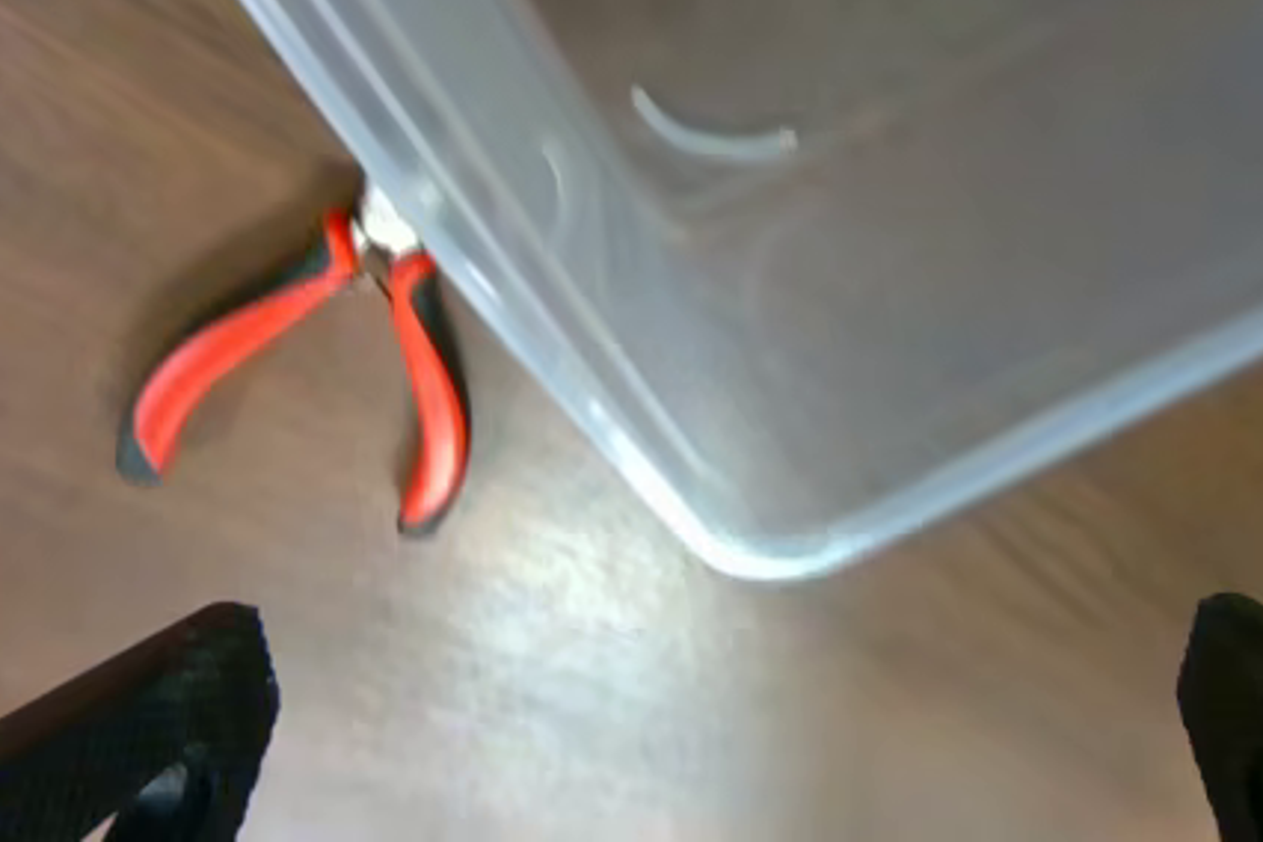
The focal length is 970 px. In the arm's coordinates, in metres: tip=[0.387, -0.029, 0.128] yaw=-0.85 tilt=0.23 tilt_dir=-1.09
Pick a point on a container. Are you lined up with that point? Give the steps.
Container: at (905, 102)
Spot straight below the gripper: (594, 160)
Error right in the image ~ 0.072 m
Error up in the image ~ 0.010 m
Image right, in the arm's axes = (cos(yaw), sin(yaw)) = (cos(-0.85), sin(-0.85)) = (0.660, -0.751)
Image up, in the arm's axes = (-sin(yaw), cos(yaw)) = (0.751, 0.660)
Move = error right * image right + error up * image up = 0.072 * (0.660, -0.751) + 0.010 * (0.751, 0.660) = (0.055, -0.047) m
Goal = tip + move = (0.387, -0.029) + (0.055, -0.047) = (0.442, -0.076) m
Length of the move = sqrt(0.055**2 + (-0.047)**2) = 0.072 m
Lined up (within 0.02 m)? 0.072 >= 0.02, so no
